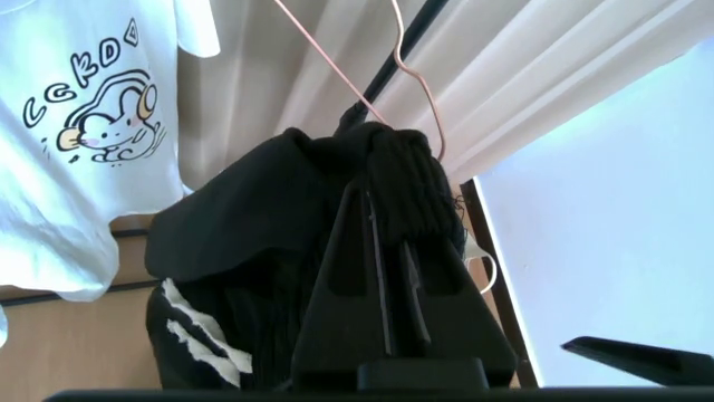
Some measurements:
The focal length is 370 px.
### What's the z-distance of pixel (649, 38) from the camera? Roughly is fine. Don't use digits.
eighty-seven centimetres

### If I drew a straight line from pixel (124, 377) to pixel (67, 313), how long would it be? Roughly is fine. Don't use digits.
twenty-four centimetres

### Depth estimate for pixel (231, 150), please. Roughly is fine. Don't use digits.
one hundred eleven centimetres

